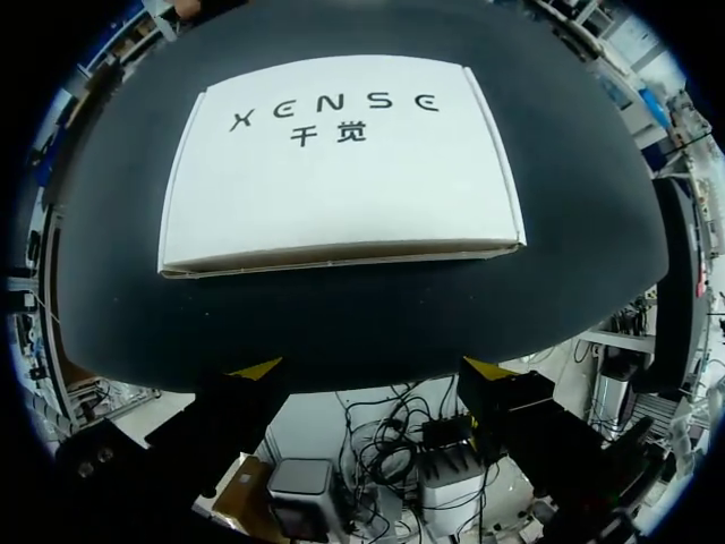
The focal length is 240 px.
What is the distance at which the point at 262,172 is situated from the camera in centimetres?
9.8

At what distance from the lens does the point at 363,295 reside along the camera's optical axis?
13.9 centimetres

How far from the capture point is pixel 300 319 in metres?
0.137

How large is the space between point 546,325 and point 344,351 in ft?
0.484

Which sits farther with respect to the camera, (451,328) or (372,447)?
(372,447)

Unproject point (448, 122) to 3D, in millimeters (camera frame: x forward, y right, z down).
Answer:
(106, 41, -87)

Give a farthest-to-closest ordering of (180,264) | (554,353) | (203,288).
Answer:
1. (554,353)
2. (203,288)
3. (180,264)

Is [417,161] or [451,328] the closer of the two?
[417,161]

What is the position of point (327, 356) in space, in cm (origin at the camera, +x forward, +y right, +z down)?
(13.6, -2.7, 4.6)

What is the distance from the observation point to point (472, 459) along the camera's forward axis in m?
0.643

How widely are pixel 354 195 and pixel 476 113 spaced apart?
95mm

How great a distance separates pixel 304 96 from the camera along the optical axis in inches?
4.01

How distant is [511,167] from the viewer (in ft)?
0.492

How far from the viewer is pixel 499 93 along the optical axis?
0.515 feet

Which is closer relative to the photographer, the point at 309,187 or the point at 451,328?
the point at 309,187

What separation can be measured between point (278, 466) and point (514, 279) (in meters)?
1.035

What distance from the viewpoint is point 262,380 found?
0.082m

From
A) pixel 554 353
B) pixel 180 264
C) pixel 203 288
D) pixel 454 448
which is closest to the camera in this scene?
pixel 180 264

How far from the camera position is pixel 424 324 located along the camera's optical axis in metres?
0.140

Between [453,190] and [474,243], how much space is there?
0.027 meters

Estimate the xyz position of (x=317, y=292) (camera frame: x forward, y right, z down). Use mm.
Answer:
(138, -33, 7)

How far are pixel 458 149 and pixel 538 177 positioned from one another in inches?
4.19

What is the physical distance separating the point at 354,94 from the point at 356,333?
139 millimetres
